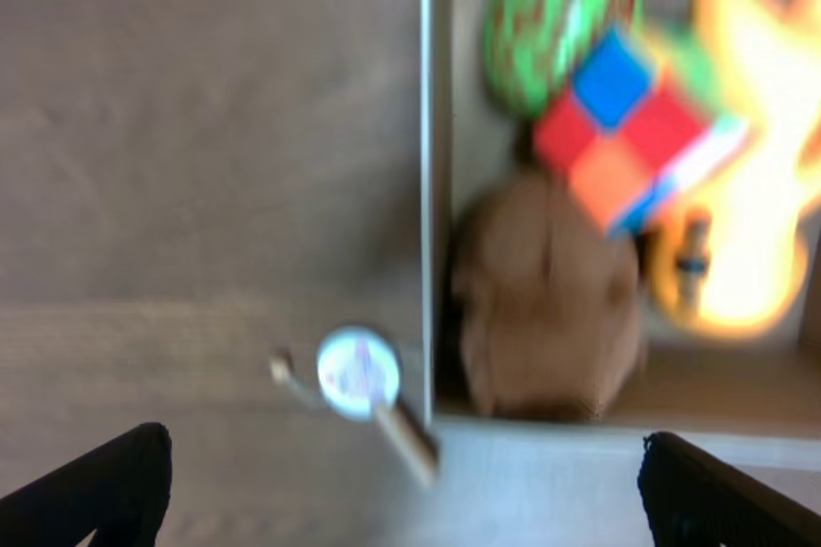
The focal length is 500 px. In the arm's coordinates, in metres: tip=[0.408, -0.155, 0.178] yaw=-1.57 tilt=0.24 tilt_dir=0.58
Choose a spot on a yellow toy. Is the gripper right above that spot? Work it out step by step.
Yellow toy: pixel (757, 198)
Spot straight below the gripper: (441, 304)
Error right in the image ≈ 0.115 m
Error up in the image ≈ 0.039 m
Image right, in the arm's axes = (cos(yaw), sin(yaw)) = (cos(-1.57), sin(-1.57)) = (0.001, -1.000)
Image up, in the arm's axes = (-sin(yaw), cos(yaw)) = (1.000, 0.001)
Move = error right * image right + error up * image up = 0.115 * (0.001, -1.000) + 0.039 * (1.000, 0.001) = (0.039, -0.115) m
Target = tip + move = (0.408, -0.155) + (0.039, -0.115) = (0.447, -0.270) m
Length of the move = sqrt(0.039^2 + (-0.115)^2) = 0.121 m
Lined up (within 0.02 m)? 0.121 >= 0.02, so no
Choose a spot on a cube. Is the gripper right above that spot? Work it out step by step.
Cube: pixel (633, 125)
Spot straight below the gripper: (441, 304)
Error right in the image ≈ 0.062 m
Error up in the image ≈ 0.064 m
Image right, in the arm's axes = (cos(yaw), sin(yaw)) = (cos(-1.57), sin(-1.57)) = (0.001, -1.000)
Image up, in the arm's axes = (-sin(yaw), cos(yaw)) = (1.000, 0.001)
Move = error right * image right + error up * image up = 0.062 * (0.001, -1.000) + 0.064 * (1.000, 0.001) = (0.064, -0.062) m
Target = tip + move = (0.408, -0.155) + (0.064, -0.062) = (0.472, -0.217) m
Length of the move = sqrt(0.064^2 + (-0.062)^2) = 0.089 m
Lined up (within 0.02 m)? 0.089 >= 0.02, so no
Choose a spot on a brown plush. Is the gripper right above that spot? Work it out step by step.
Brown plush: pixel (549, 304)
Spot straight below the gripper: (441, 304)
Error right in the image ≈ 0.038 m
Error up in the image ≈ 0.005 m
Image right, in the arm's axes = (cos(yaw), sin(yaw)) = (cos(-1.57), sin(-1.57)) = (0.001, -1.000)
Image up, in the arm's axes = (-sin(yaw), cos(yaw)) = (1.000, 0.001)
Move = error right * image right + error up * image up = 0.038 * (0.001, -1.000) + 0.005 * (1.000, 0.001) = (0.005, -0.038) m
Target = tip + move = (0.408, -0.155) + (0.005, -0.038) = (0.413, -0.193) m
Length of the move = sqrt(0.005^2 + (-0.038)^2) = 0.038 m
Lined up (within 0.02 m)? 0.038 >= 0.02, so no
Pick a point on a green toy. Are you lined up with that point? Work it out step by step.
Green toy: pixel (532, 55)
Spot straight below the gripper: (441, 304)
Error right in the image ≈ 0.030 m
Error up in the image ≈ 0.090 m
Image right, in the arm's axes = (cos(yaw), sin(yaw)) = (cos(-1.57), sin(-1.57)) = (0.001, -1.000)
Image up, in the arm's axes = (-sin(yaw), cos(yaw)) = (1.000, 0.001)
Move = error right * image right + error up * image up = 0.030 * (0.001, -1.000) + 0.090 * (1.000, 0.001) = (0.090, -0.030) m
Target = tip + move = (0.408, -0.155) + (0.090, -0.030) = (0.498, -0.185) m
Length of the move = sqrt(0.090^2 + (-0.030)^2) = 0.095 m
Lined up (within 0.02 m)? 0.095 >= 0.02, so no
